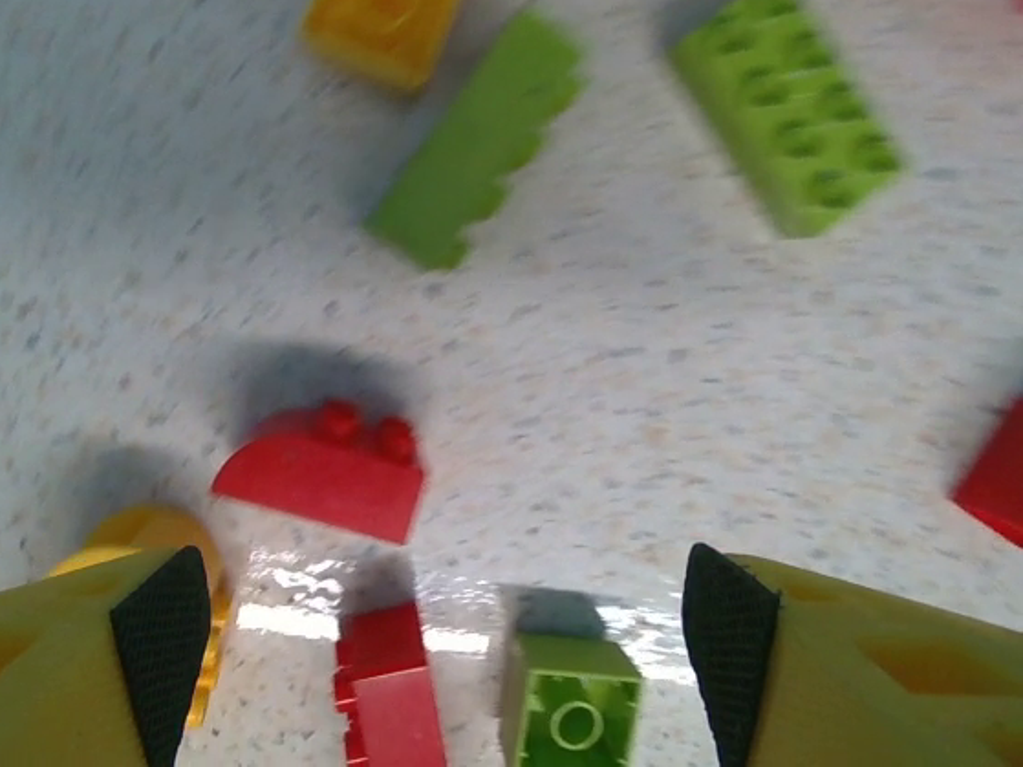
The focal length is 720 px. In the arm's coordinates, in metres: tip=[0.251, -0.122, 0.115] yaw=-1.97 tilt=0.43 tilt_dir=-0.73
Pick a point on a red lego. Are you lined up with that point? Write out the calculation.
Red lego: at (330, 469)
Spot straight below the gripper: (400, 449)
Error right in the picture ~ -0.016 m
Error up in the picture ~ -0.003 m
Picture right, in the arm's axes = (cos(yaw), sin(yaw)) = (cos(-1.97), sin(-1.97)) = (-0.389, -0.921)
Picture up, in the arm's axes = (-sin(yaw), cos(yaw)) = (0.921, -0.389)
Move = error right * picture right + error up * picture up = -0.016 * (-0.389, -0.921) + (-0.003) * (0.921, -0.389) = (0.003, 0.016) m
Goal = tip + move = (0.251, -0.122) + (0.003, 0.016) = (0.254, -0.106) m
Length of the move = sqrt(0.003**2 + 0.016**2) = 0.016 m
Lined up (within 0.02 m)? 0.016 < 0.02, so yes
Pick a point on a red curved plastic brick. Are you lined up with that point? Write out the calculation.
Red curved plastic brick: at (989, 493)
Spot straight below the gripper: (400, 449)
Error right in the picture ~ 0.175 m
Error up in the picture ~ -0.022 m
Picture right, in the arm's axes = (cos(yaw), sin(yaw)) = (cos(-1.97), sin(-1.97)) = (-0.389, -0.921)
Picture up, in the arm's axes = (-sin(yaw), cos(yaw)) = (0.921, -0.389)
Move = error right * picture right + error up * picture up = 0.175 * (-0.389, -0.921) + (-0.022) * (0.921, -0.389) = (-0.088, -0.153) m
Goal = tip + move = (0.251, -0.122) + (-0.088, -0.153) = (0.163, -0.275) m
Length of the move = sqrt((-0.088)**2 + (-0.153)**2) = 0.177 m
Lined up (within 0.02 m)? 0.177 >= 0.02, so no
